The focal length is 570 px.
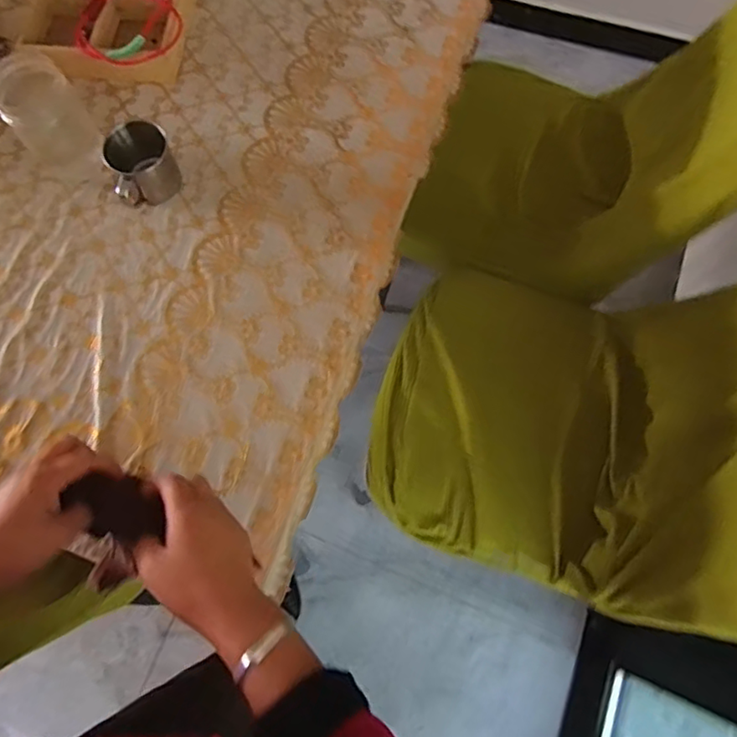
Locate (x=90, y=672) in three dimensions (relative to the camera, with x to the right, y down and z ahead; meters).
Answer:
(-0.595, 0.645, 1.201)

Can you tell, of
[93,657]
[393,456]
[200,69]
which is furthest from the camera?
[93,657]

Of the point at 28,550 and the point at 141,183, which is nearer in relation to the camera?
the point at 28,550

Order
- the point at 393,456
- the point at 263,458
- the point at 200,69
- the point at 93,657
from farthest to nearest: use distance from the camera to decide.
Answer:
the point at 93,657
the point at 393,456
the point at 200,69
the point at 263,458

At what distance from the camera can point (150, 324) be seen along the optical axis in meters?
0.617

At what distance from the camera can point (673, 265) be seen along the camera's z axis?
1.418 meters

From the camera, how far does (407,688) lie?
1.234 metres

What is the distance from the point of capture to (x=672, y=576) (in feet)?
2.310

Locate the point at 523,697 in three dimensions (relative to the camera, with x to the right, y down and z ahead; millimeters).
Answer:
(321, 688, 1270)

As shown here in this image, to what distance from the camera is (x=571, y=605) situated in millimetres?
1324

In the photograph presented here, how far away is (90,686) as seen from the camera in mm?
1192

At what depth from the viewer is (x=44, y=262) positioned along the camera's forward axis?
0.637 meters

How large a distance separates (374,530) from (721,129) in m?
0.987

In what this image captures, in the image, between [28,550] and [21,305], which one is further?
[21,305]

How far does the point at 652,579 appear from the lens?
0.725 m

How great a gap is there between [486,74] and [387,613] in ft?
3.688

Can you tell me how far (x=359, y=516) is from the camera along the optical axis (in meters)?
1.326

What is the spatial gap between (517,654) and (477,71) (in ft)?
3.941

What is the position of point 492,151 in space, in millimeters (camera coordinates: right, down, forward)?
(223, -398, 1038)

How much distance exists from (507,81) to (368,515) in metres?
0.955

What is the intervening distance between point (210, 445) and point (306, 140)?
39.6cm

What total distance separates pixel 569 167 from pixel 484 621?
948 mm

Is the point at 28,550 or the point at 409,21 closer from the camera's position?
the point at 28,550
